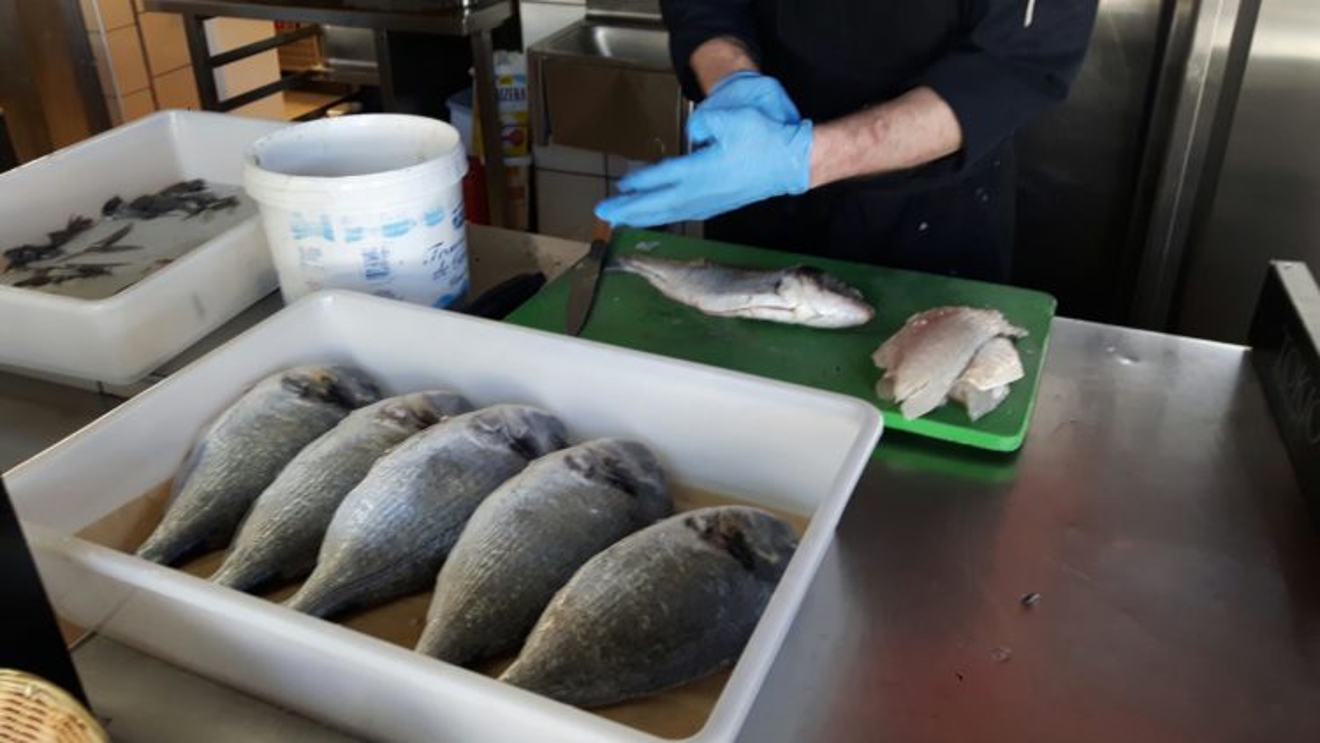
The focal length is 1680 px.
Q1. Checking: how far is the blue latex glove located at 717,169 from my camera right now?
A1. 177.6 cm

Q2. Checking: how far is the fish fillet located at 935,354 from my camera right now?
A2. 167.9 cm

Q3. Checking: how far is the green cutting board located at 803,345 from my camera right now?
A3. 179.1 cm

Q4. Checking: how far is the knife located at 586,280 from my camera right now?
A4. 190.2 cm

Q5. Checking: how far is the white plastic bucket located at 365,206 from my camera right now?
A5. 174.5 cm

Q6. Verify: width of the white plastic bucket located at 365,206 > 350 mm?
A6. No

